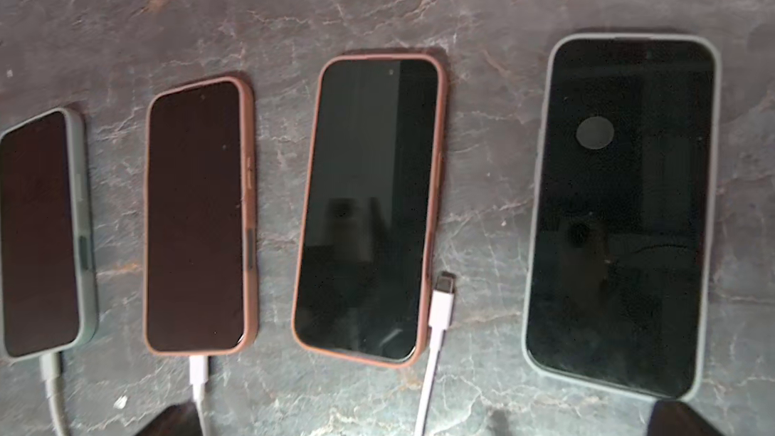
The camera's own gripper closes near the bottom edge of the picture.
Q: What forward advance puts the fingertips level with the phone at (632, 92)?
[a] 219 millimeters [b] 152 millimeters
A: b
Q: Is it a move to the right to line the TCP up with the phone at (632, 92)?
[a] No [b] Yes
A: b
